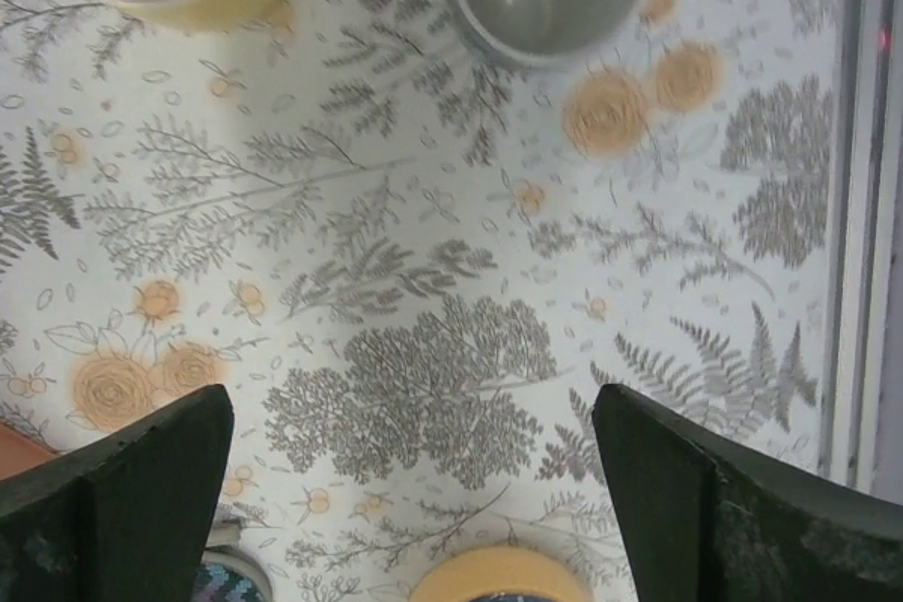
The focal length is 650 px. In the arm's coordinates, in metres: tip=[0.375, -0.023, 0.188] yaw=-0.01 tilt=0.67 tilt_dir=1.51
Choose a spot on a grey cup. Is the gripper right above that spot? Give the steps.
Grey cup: pixel (544, 2)
Going straight down, the gripper lands at: (402, 282)
Offset right in the image ≈ 0.066 m
Offset up in the image ≈ 0.128 m
Image right, in the arm's axes = (cos(yaw), sin(yaw)) = (cos(-0.01), sin(-0.01)) = (1.000, -0.010)
Image up, in the arm's axes = (-sin(yaw), cos(yaw)) = (0.010, 1.000)
Move = offset right · image right + offset up · image up = 0.066 · (1.000, -0.010) + 0.128 · (0.010, 1.000) = (0.067, 0.127) m
Target = tip + move = (0.375, -0.023) + (0.067, 0.127) = (0.442, 0.104) m
Length of the move = √(0.067² + 0.127²) = 0.144 m
Lined up (within 0.02 m)? 0.144 ≥ 0.02, so no
